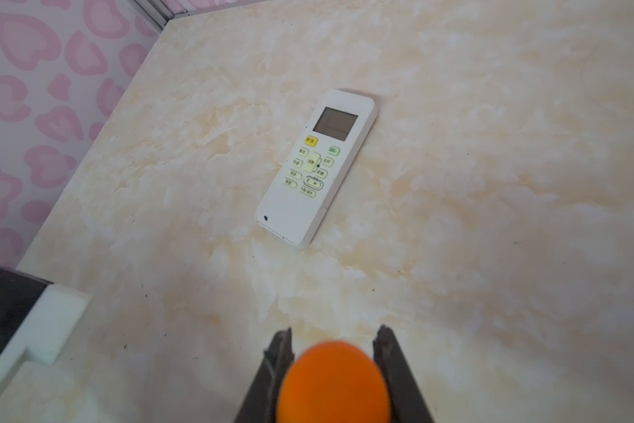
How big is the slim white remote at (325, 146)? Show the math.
Actual size ≈ 13.0 cm
Edge pixels: (277, 236), (354, 94)
Apparent size = √((354 − 277)² + (236 − 94)²) = 162 px
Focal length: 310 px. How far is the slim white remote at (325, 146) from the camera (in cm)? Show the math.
Distance = focal length × actual size ÷ apparent size = 310 × 13.0 ÷ 162 = 24.9 cm
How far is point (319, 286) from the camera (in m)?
0.229
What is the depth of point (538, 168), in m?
0.203
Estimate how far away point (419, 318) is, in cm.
19.3
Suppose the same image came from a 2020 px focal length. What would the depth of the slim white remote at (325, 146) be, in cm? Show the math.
Distance = focal length × actual size ÷ apparent size = 2020 × 13.0 ÷ 162 = 162.1 cm
